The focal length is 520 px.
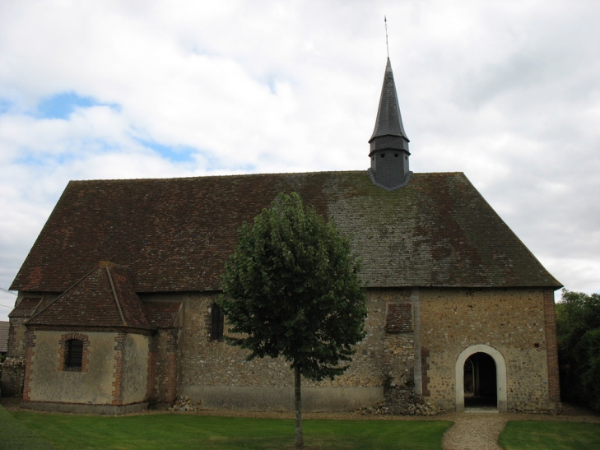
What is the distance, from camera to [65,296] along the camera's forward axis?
19.7 meters

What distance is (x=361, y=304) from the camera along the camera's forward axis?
1364cm

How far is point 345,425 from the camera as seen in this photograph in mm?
16517

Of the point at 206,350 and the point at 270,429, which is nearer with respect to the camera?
the point at 270,429

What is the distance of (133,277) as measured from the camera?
2174cm

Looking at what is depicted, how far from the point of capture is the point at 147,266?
22136 millimetres

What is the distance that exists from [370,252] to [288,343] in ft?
30.3

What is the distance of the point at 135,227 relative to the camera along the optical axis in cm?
2417

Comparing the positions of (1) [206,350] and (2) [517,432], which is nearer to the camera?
(2) [517,432]

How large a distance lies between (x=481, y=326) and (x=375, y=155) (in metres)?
9.92

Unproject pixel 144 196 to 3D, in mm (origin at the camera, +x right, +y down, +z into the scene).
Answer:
(-7756, -1436, 25932)

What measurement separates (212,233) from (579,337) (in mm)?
15829

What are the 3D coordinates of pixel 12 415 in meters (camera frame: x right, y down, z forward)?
(-9.25, 6.12, 16.74)

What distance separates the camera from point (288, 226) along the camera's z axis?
13.1m

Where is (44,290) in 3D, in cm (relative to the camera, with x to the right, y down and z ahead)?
(-1072, 276, 2177)

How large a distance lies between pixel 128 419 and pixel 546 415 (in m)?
14.6

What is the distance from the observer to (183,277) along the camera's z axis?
841 inches

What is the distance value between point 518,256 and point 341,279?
429 inches

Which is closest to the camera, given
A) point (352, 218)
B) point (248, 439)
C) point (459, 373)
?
point (248, 439)

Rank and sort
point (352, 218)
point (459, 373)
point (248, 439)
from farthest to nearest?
point (352, 218) → point (459, 373) → point (248, 439)

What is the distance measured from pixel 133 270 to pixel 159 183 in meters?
6.19

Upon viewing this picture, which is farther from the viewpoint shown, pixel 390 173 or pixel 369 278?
pixel 390 173

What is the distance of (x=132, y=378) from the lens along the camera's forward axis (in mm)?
19120
